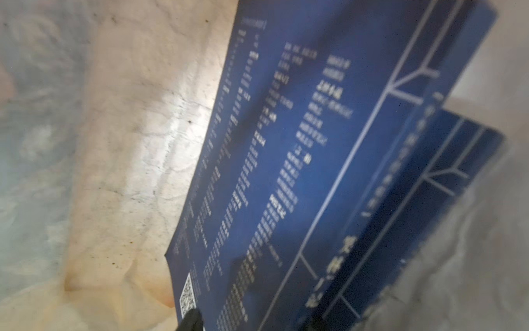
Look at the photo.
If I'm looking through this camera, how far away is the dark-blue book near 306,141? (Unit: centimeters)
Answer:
roughly 8.0 centimeters
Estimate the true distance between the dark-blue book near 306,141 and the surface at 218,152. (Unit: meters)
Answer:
roughly 0.060 meters
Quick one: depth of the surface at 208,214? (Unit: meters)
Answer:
roughly 0.130 meters
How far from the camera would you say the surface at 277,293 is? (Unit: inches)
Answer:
roughly 3.3 inches
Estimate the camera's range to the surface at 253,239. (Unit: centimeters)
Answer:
roughly 9.6 centimeters
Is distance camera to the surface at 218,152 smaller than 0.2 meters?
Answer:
yes
